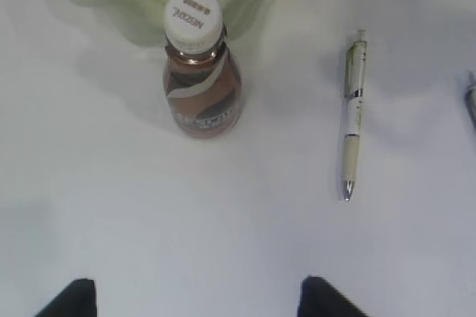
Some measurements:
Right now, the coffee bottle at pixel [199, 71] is 19.2 cm from the gripper tips.
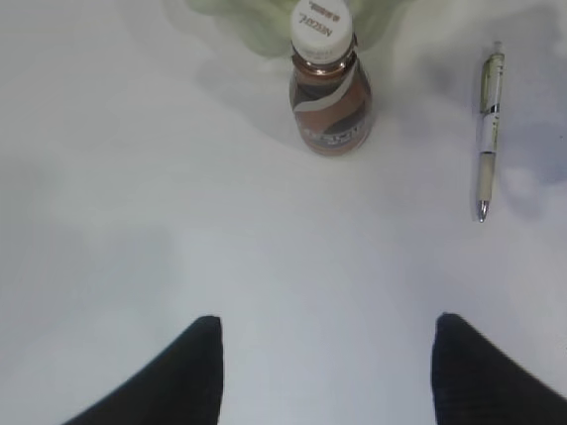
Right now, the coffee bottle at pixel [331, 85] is 19.6 cm from the gripper tips.
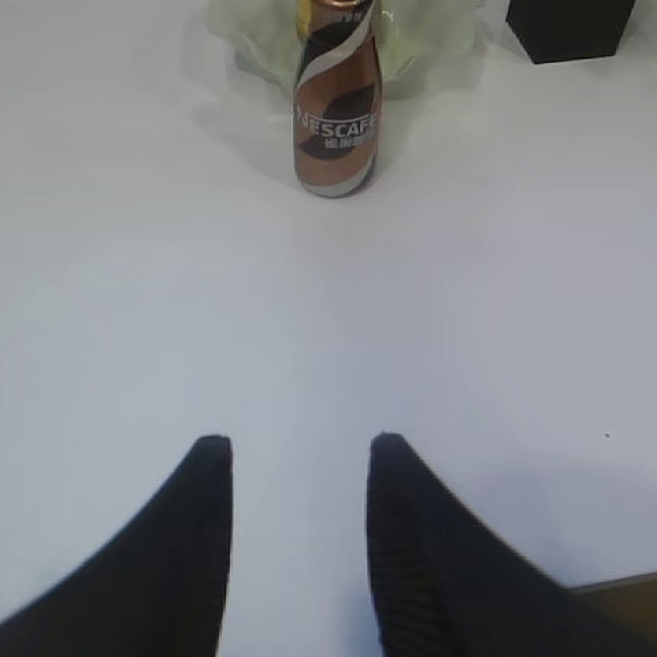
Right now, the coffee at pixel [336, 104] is 32.9 cm from the gripper tips.
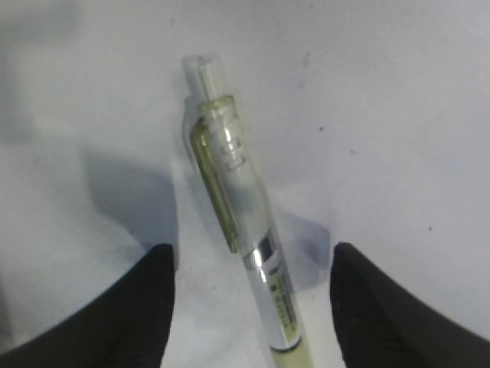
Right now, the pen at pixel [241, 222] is 1.9 cm from the gripper tips.
